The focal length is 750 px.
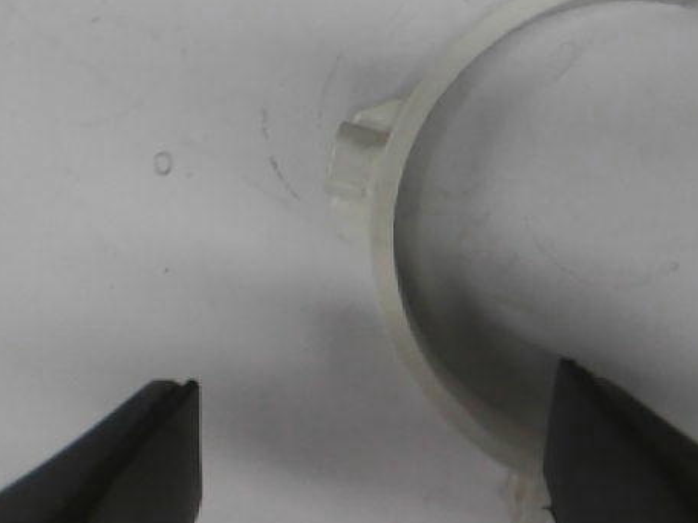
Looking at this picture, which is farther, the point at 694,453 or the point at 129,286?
the point at 129,286

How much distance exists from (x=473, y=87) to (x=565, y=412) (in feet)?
0.317

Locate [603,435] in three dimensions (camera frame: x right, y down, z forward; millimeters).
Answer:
(35, 24, 103)

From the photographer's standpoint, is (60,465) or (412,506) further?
(412,506)

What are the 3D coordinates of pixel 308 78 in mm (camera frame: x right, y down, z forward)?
(-10, -46, 190)

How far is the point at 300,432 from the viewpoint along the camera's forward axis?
203mm

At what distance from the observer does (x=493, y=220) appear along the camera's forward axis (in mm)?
192

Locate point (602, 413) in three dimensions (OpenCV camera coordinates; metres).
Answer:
(0.035, 0.021, 0.104)

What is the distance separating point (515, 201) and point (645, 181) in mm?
33

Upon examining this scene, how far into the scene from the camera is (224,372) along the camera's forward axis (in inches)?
7.97

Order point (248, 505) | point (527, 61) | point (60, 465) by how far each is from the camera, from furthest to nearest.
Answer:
point (248, 505), point (527, 61), point (60, 465)

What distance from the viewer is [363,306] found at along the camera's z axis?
0.197 metres

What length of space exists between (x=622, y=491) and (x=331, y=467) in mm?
118

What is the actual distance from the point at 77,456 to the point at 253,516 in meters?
0.124

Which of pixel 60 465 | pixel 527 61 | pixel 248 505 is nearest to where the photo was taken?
pixel 60 465

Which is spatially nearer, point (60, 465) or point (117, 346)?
point (60, 465)

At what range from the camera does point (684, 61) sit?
7.19 inches

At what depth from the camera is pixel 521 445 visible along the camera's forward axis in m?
0.187

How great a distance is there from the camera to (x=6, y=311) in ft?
0.671

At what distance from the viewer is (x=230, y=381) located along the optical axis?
0.203 metres

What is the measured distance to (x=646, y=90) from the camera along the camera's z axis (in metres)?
0.184

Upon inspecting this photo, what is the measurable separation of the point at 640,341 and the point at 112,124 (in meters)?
0.147

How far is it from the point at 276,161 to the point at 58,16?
0.065 metres
